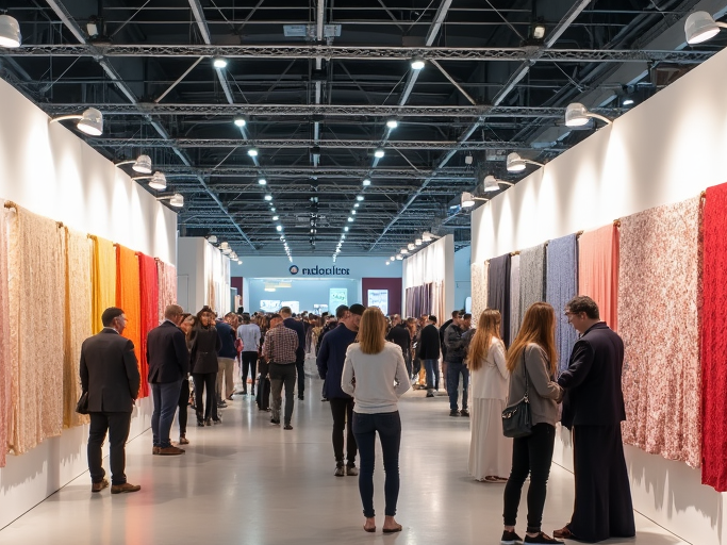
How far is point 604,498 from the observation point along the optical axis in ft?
21.0

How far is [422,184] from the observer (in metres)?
23.5

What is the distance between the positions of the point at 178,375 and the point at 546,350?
4.74 meters

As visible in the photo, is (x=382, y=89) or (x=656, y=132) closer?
(x=656, y=132)

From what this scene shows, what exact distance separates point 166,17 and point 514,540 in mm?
9405

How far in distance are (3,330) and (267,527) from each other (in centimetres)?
233

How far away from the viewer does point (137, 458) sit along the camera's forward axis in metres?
9.90

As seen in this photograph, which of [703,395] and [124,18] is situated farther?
[124,18]

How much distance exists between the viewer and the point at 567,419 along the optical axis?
6344 millimetres

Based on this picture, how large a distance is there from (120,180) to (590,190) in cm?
549

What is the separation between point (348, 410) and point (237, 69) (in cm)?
792

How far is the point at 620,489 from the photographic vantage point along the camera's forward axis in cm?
647

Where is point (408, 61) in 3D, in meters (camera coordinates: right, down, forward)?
(0.65, -3.12, 13.91)

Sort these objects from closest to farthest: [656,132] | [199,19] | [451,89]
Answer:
1. [656,132]
2. [199,19]
3. [451,89]

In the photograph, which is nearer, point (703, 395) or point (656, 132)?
point (703, 395)

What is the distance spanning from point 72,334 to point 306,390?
11602mm

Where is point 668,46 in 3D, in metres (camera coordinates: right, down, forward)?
(3.77, -2.79, 11.82)

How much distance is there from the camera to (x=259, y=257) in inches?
1752

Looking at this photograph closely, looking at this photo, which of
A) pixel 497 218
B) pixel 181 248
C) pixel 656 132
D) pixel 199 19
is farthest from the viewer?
pixel 181 248

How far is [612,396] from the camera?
6.25 meters

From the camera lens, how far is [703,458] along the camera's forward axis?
6.04 metres

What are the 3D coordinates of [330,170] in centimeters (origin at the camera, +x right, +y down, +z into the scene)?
(-74, -224, 2056)

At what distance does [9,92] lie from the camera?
278 inches
